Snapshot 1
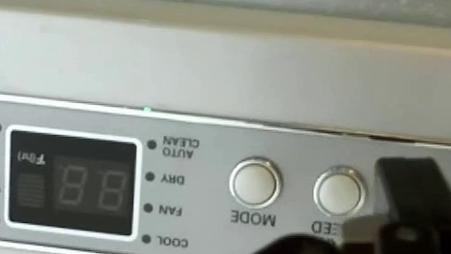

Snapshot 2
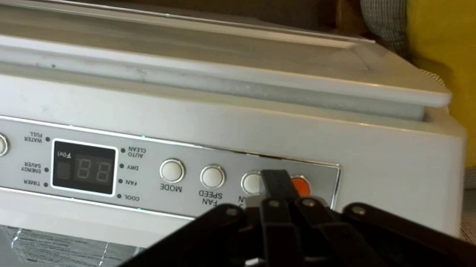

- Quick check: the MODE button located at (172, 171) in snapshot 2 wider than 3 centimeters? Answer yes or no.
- no
